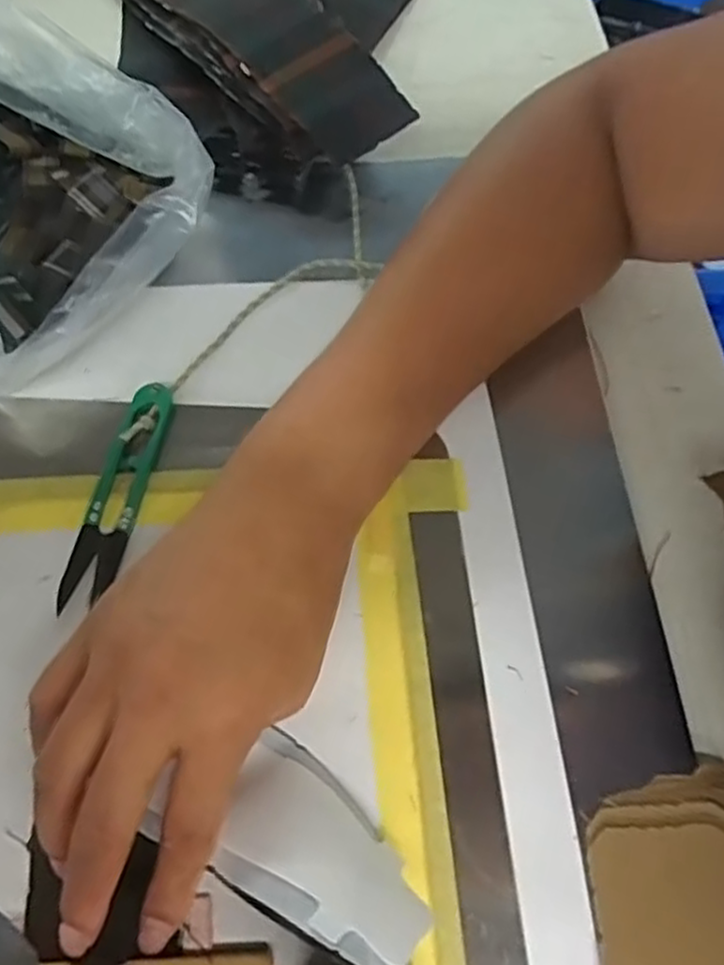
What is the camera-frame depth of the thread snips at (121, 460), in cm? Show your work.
Edges: (145, 385), (61, 614)
True span parallel to the image plane ≈ 10.6 cm
Span in pixels = √((145 − 61)² + (614 − 385)²) = 244 px
Focal length ≈ 720 px
Depth = focal length × true span / span in pixels = 720 × 10.6 / 244 = 31.3 cm
